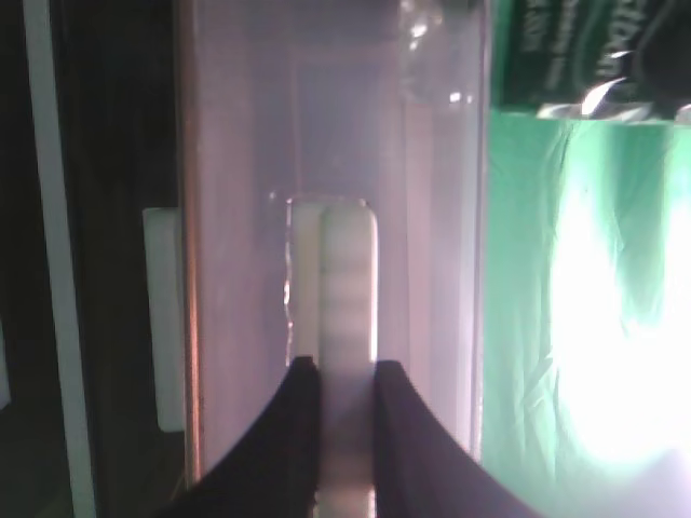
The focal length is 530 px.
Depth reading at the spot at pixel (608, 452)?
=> 526 mm
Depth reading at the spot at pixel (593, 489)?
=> 531 mm
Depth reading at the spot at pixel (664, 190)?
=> 490 mm
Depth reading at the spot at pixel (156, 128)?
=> 258 mm
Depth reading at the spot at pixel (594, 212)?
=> 487 mm
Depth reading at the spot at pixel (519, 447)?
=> 518 mm
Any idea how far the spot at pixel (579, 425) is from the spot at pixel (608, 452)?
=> 45 mm
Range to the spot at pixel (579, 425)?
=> 517 mm
